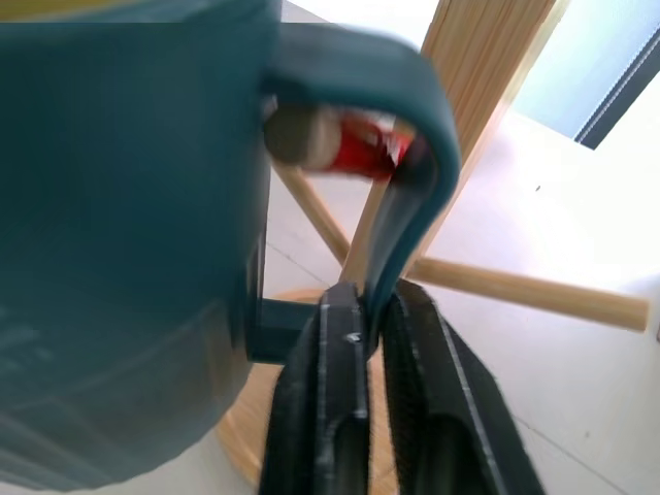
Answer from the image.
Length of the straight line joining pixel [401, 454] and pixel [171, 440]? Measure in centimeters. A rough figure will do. 6 centimeters.
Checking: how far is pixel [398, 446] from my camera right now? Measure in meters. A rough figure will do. 0.07 meters.
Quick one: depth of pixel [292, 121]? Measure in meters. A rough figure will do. 0.07 meters.
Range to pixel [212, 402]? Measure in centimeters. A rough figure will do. 10 centimeters.
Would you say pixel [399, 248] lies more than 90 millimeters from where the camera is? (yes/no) No.
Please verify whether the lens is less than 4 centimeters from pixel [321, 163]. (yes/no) No.
